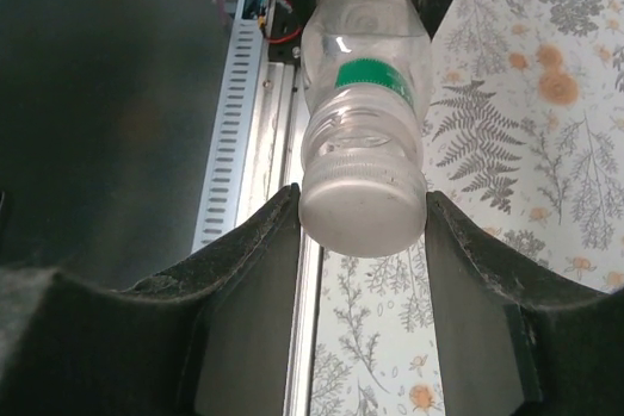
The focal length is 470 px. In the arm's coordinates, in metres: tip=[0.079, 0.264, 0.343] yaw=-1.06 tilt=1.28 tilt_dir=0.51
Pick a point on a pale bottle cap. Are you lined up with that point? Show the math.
Pale bottle cap: pixel (359, 213)
Going straight down, the gripper lands at: (364, 200)
Gap right in the picture ≈ -0.001 m
Gap up in the picture ≈ -0.006 m
Picture right, in the arm's axes = (cos(yaw), sin(yaw)) = (cos(-1.06), sin(-1.06)) = (0.489, -0.872)
Picture up, in the arm's axes = (-sin(yaw), cos(yaw)) = (0.872, 0.489)
Move = gap right × picture right + gap up × picture up = -0.001 × (0.489, -0.872) + (-0.006) × (0.872, 0.489) = (-0.006, -0.002) m
Target = tip + move = (0.079, 0.264) + (-0.006, -0.002) = (0.073, 0.262) m
Length of the move = √((-0.006)² + (-0.002)²) = 0.006 m
Lined up (within 0.02 m)? 0.006 < 0.02, so yes
